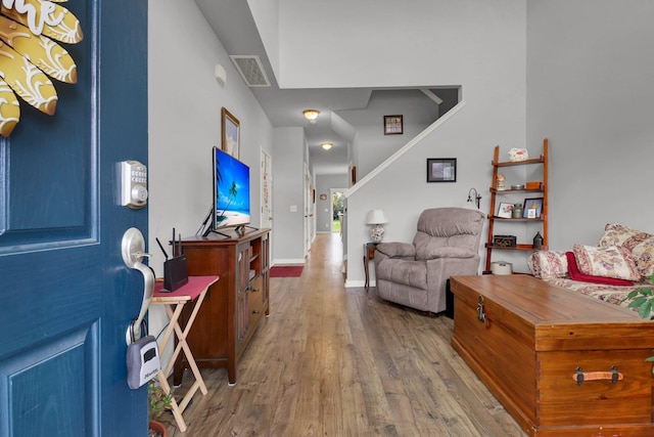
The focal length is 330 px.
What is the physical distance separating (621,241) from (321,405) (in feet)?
9.09

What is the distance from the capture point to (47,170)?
0.49m

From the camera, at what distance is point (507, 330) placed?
1.74 metres

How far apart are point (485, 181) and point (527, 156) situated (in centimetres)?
56

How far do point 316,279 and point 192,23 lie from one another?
3.55m

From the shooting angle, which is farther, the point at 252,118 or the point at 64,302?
the point at 252,118

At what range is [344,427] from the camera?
1.59 meters

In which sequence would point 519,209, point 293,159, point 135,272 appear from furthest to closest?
1. point 293,159
2. point 519,209
3. point 135,272

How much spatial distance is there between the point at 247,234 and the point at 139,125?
1.85 metres

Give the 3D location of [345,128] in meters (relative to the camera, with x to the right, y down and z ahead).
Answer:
(0.33, -1.59, 5.79)

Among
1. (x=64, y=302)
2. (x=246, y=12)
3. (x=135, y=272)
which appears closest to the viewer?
(x=64, y=302)

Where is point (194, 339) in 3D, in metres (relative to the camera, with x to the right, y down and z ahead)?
(-0.83, 0.76, 2.05)

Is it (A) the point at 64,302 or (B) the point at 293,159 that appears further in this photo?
(B) the point at 293,159

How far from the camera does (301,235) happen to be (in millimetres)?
6504

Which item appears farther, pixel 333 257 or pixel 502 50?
pixel 333 257

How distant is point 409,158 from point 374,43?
61.6 inches

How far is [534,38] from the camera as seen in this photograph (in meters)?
4.09

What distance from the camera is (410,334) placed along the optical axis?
2.78 m

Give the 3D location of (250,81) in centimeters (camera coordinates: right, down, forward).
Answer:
(-95, -171, 407)

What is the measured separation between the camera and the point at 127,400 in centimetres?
66

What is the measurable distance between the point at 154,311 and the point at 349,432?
1299 mm

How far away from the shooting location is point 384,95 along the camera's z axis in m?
5.38

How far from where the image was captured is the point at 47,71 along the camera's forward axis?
0.46 m
